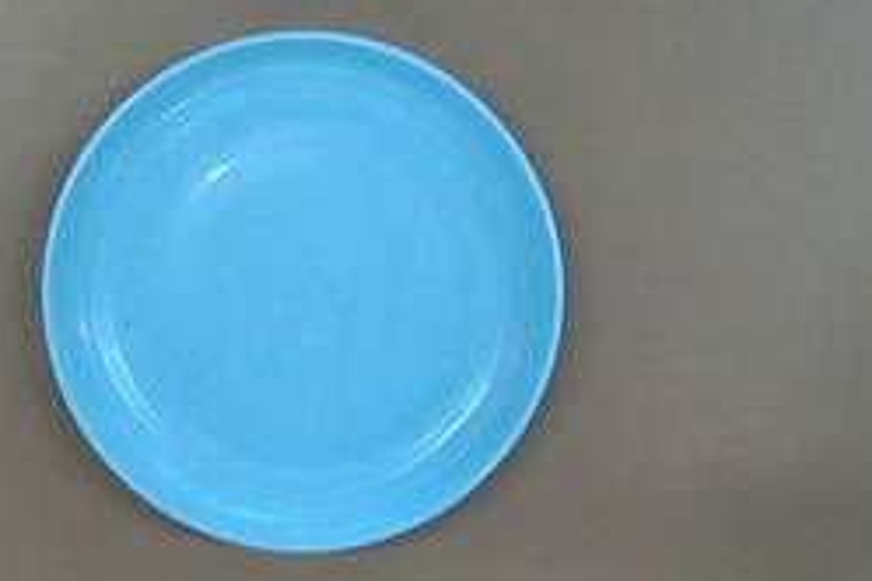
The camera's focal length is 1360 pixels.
(1) I need the width of the blue plate seen at x=306, y=278. Tell me briefly.
Solution: Close to 20.1 centimetres.
(2) Camera-to-blue plate seen at x=306, y=278 range? Tell me briefly.
Solution: Its depth is about 53.4 centimetres.
